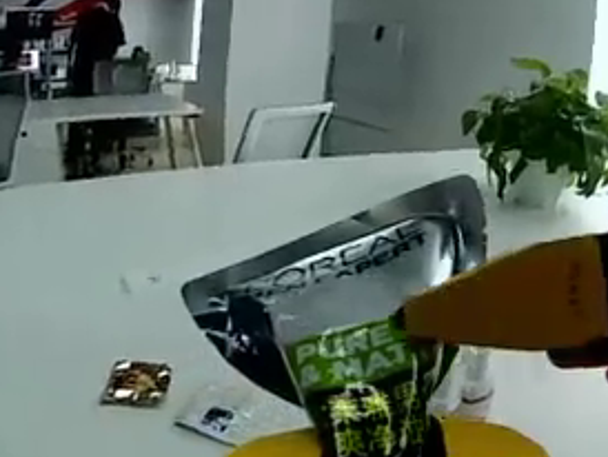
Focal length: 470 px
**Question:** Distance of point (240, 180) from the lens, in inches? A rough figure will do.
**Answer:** About 43 in

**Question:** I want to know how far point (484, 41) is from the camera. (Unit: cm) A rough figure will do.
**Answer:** About 263 cm

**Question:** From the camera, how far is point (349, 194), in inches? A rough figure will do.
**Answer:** About 40 in

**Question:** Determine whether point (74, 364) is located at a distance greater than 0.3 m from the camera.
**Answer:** Yes

